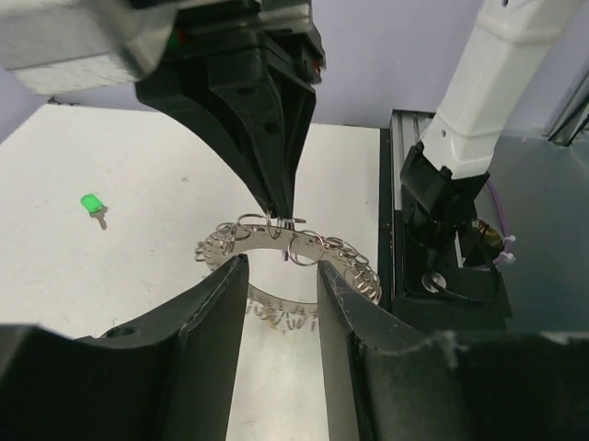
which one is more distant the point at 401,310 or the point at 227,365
The point at 401,310
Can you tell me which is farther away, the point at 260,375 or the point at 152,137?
The point at 152,137
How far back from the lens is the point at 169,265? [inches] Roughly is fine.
19 inches
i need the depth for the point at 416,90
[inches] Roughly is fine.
26 inches
